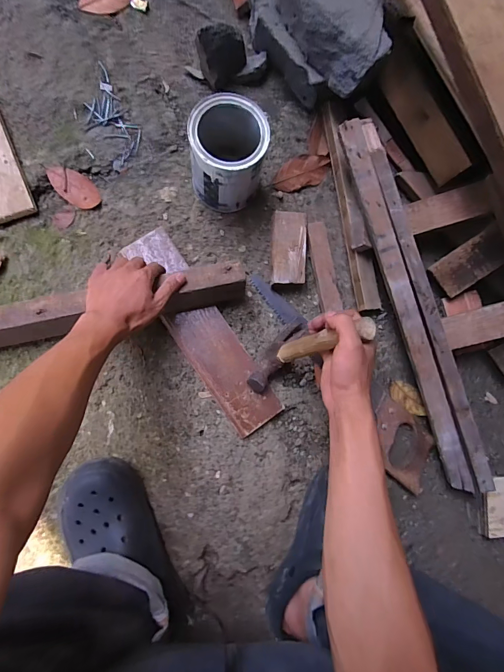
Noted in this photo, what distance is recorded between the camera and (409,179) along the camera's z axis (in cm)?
63.2

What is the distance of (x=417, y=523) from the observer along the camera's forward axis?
610 millimetres

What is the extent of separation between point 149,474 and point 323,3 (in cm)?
72.1

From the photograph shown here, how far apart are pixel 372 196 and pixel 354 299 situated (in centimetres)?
16.1

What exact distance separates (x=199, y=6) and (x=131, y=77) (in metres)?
0.175

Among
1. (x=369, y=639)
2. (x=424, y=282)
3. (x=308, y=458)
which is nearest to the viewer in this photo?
(x=369, y=639)

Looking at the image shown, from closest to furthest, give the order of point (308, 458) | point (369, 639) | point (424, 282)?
point (369, 639)
point (424, 282)
point (308, 458)

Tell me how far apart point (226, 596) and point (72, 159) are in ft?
2.430

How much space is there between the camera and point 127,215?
23.29 inches

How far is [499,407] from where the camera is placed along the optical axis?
25.19 inches

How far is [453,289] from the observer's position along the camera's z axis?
0.601 metres

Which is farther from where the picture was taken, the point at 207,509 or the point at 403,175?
the point at 403,175

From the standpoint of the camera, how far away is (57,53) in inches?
23.85

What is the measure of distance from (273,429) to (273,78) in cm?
59.8

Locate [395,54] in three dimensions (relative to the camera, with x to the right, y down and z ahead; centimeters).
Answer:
(22.4, -43.9, 56.8)

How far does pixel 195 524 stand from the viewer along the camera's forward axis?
0.563m

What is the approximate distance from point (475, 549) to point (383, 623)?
0.432 meters

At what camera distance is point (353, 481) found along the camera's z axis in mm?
365

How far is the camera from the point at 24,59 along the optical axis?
600 millimetres

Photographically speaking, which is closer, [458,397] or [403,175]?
[458,397]

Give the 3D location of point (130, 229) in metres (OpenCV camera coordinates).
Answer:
(-0.199, -0.174, 0.593)

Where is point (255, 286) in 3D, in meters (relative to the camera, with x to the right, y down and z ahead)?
(0.006, -0.082, 0.605)
